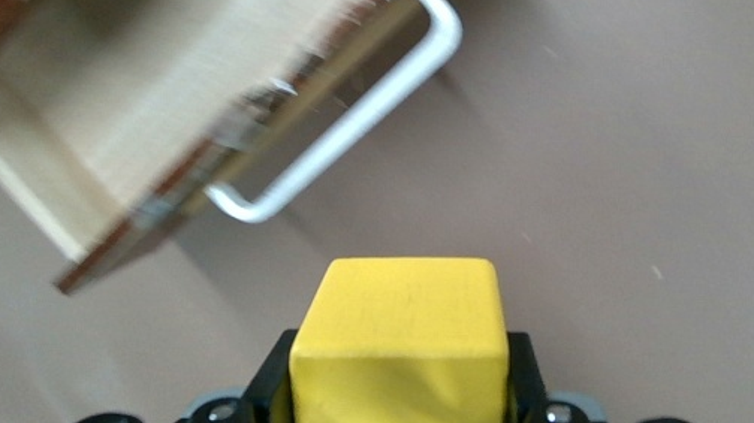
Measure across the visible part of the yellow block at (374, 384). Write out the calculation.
Real span ~ 4.9 cm
Opposite edges: (292, 384), (506, 384)
Apparent span = 506 - 292 = 214 px
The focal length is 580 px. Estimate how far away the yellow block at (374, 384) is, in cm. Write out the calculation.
Distance = focal length * real span / apparent span = 580 * 4.9 / 214 = 13.3 cm
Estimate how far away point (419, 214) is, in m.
0.46
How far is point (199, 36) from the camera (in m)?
0.34
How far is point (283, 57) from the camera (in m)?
0.33
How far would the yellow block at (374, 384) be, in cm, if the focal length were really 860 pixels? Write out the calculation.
Distance = focal length * real span / apparent span = 860 * 4.9 / 214 = 19.7 cm
